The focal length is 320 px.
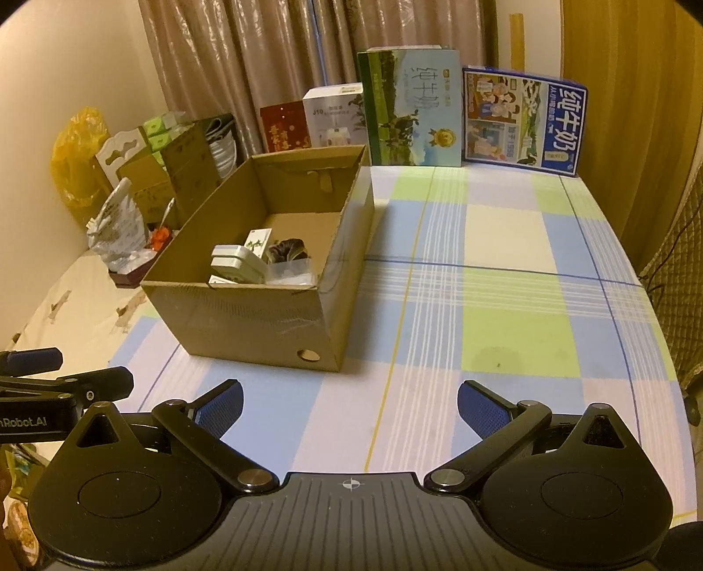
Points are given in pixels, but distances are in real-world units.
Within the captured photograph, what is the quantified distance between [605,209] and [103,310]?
5.441 ft

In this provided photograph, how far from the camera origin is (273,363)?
1.195 feet

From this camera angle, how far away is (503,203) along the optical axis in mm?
545

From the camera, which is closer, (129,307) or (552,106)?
(552,106)

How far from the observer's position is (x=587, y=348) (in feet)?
1.056

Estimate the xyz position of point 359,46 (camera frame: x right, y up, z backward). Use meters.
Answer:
(0.041, 1.183, -1.170)

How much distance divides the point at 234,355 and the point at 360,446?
0.180m

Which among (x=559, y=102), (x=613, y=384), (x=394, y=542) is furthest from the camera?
(x=559, y=102)

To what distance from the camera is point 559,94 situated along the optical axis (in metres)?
0.473

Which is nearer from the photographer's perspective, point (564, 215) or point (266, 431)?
point (266, 431)

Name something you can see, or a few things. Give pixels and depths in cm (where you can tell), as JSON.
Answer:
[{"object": "checked tablecloth", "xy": [483, 281], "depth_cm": 42.2}, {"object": "clear packet", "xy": [292, 272]}, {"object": "open brown cardboard box", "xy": [246, 316], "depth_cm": 30.6}, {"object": "small white card box", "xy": [257, 240], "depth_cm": 50.7}]

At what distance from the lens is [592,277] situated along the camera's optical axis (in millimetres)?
395

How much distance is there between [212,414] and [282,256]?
1.209ft

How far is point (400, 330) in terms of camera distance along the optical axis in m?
0.387

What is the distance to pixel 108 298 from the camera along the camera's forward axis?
0.976 meters

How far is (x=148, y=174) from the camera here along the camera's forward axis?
3.385 ft

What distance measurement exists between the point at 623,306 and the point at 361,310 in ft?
1.248

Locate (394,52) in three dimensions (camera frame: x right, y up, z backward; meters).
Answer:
(0.084, 0.482, -0.493)
